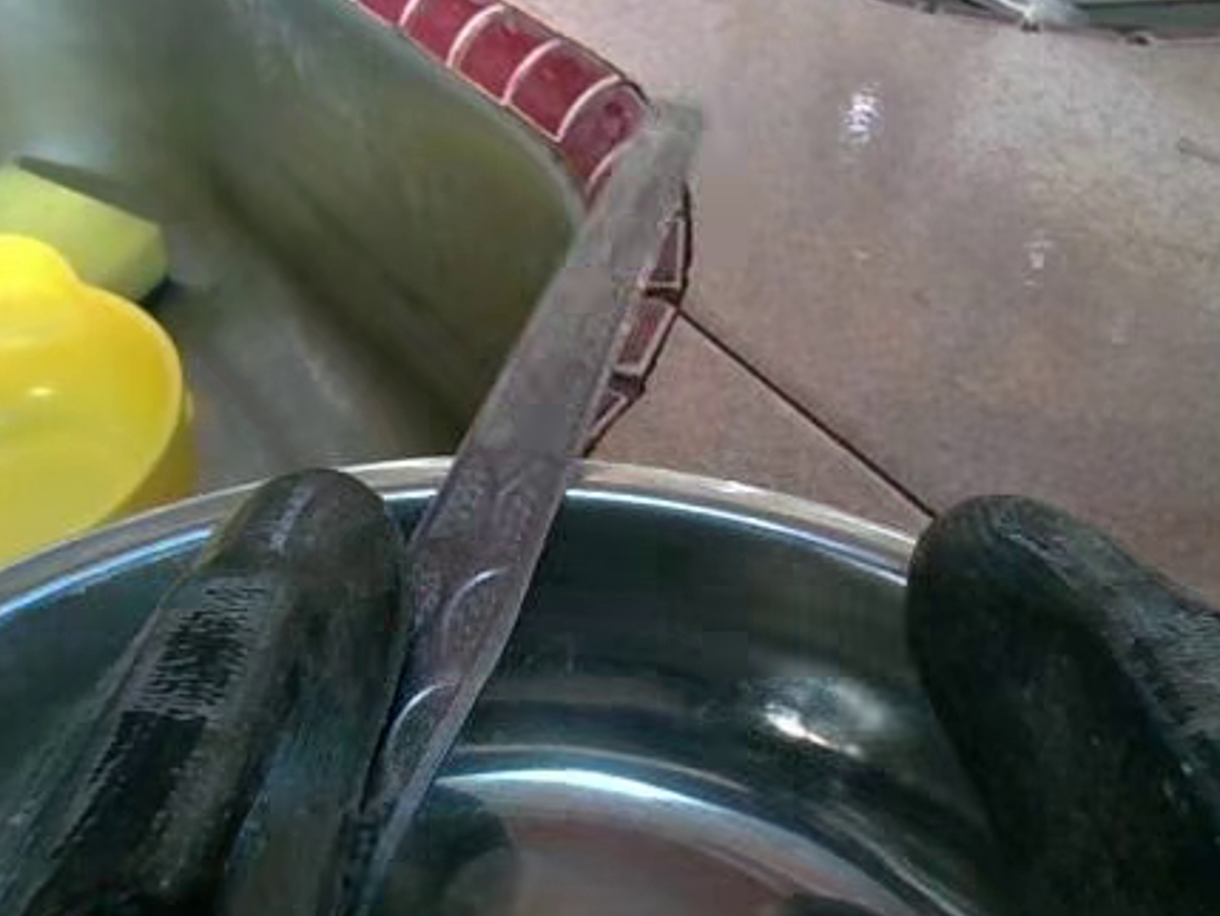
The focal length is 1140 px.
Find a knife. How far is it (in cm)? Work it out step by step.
Pixel: (553, 379)
Edge pixels: (451, 467), (554, 508)
Size in the image = sqrt((554 - 451)^2 + (508 - 467)^2) = 111 px
Physical size ≈ 1.1 cm
Depth = focal length * physical size / size in the image = 1140 * 1.1 / 111 = 11.3 cm
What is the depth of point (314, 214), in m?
0.34
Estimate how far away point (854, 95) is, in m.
0.22
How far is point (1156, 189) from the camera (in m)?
0.20
